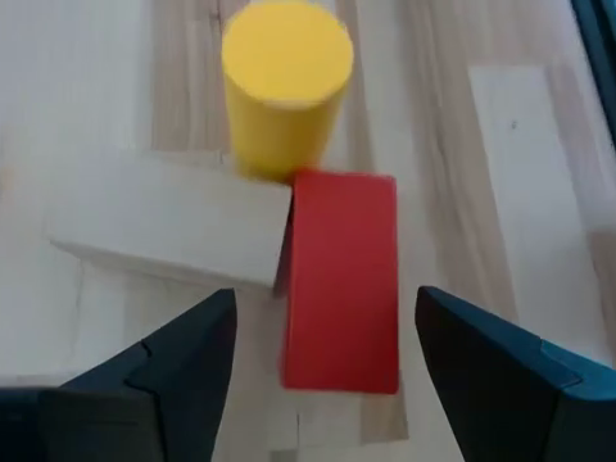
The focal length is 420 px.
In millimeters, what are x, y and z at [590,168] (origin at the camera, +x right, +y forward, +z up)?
(110, 167, 24)

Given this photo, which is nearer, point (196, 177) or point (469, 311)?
point (469, 311)

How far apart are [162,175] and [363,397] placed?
9.1 centimetres

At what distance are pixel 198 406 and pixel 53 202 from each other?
101 millimetres

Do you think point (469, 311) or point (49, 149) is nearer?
point (469, 311)

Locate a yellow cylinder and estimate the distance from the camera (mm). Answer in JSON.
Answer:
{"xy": [286, 85], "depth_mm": 91}

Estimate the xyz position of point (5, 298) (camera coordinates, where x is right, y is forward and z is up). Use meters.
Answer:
(-0.096, 0.127, -0.021)

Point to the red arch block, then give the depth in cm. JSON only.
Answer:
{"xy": [342, 280], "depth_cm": 11.0}

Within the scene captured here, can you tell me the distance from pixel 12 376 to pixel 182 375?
0.297 feet

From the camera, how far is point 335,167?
154 millimetres

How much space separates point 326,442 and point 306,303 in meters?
0.050

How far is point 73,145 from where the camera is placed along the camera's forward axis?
0.144 meters

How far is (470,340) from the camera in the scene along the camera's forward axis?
0.081 meters

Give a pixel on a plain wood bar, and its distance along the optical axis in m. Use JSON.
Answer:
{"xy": [171, 231], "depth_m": 0.111}

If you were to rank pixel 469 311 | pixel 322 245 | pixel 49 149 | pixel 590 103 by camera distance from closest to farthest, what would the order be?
1. pixel 469 311
2. pixel 322 245
3. pixel 49 149
4. pixel 590 103

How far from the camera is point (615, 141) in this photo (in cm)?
17.2

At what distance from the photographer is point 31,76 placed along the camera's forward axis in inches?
5.88

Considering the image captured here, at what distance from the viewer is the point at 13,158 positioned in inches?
5.50

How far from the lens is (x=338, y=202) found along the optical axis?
0.380 feet

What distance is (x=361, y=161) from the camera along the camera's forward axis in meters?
0.155
